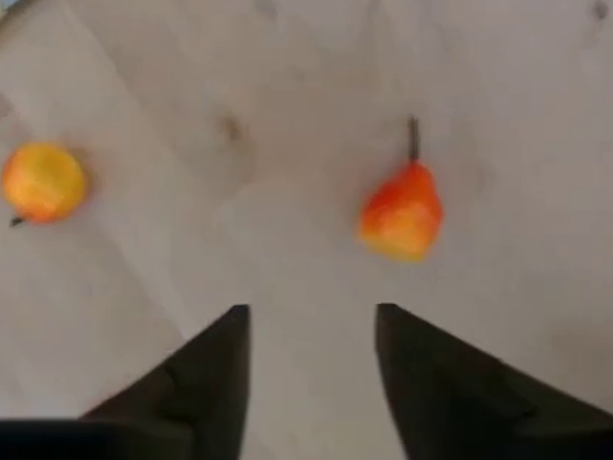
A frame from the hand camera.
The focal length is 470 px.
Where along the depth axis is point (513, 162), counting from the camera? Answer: Approx. 187 millimeters.
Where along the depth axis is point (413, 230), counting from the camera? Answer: Approx. 176 millimeters.
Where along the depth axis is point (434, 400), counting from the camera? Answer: Approx. 78 millimeters.
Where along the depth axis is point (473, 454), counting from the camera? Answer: Approx. 67 millimeters.
